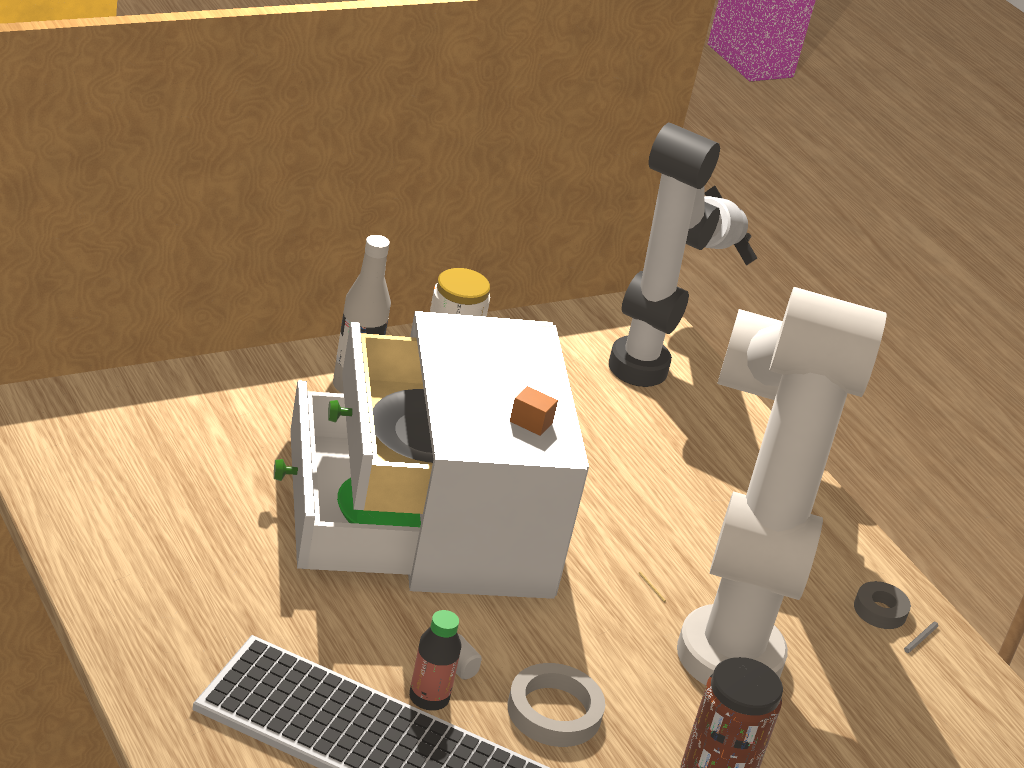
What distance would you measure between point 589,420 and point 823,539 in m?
0.361

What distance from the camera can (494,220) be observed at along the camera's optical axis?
9.563 ft

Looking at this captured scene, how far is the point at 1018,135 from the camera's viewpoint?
585.7 cm

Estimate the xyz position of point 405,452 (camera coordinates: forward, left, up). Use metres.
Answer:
(2.445, 0.129, -0.083)

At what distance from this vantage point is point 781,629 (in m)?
2.493

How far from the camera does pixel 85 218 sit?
257.8 centimetres

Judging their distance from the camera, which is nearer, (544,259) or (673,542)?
(673,542)

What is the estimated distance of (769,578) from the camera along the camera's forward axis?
2.291 m

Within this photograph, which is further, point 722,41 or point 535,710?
point 722,41

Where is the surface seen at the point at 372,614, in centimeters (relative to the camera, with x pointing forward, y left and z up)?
(238.4, 16.5, -27.2)

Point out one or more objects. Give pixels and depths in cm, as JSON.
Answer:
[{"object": "bottle", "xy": [436, 662], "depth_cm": 223.0}]

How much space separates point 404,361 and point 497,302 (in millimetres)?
475

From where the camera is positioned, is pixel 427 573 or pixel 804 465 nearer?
pixel 804 465

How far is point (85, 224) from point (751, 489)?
3.031 ft

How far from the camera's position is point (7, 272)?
2.570 meters

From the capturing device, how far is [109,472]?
2.508 meters

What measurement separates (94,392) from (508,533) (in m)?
0.614

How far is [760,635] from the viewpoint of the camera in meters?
2.364
